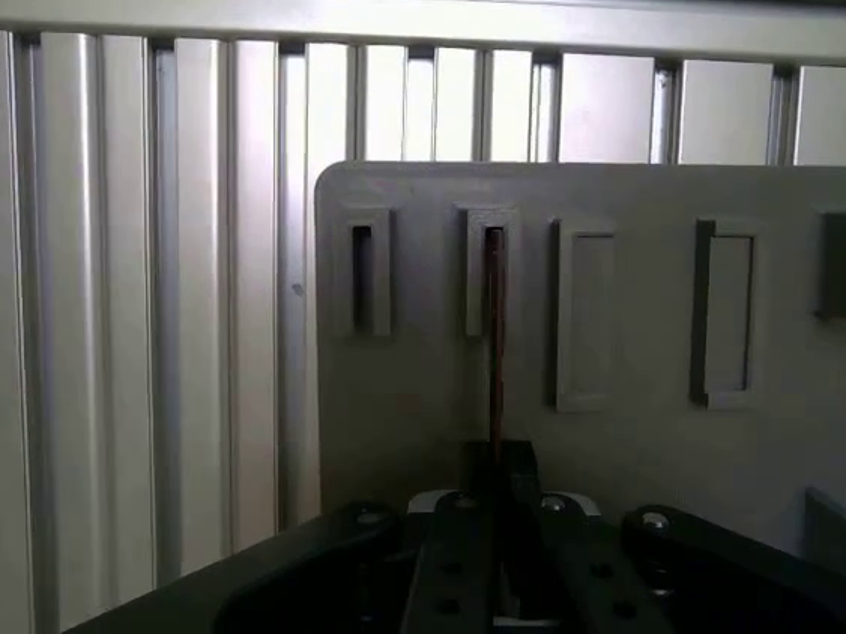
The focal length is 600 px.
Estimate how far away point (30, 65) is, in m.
0.182
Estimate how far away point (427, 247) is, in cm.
18.1
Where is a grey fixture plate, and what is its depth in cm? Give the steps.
Location: (821, 409)
Endpoints: (617, 515), (622, 166)
Apparent size = √((622 - 617)² + (515 - 166)²) = 349 px
True size ≈ 11.2 cm
Depth = focal length × true size / apparent size = 600 × 11.2 / 349 = 19.3 cm
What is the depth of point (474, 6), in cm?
18.3
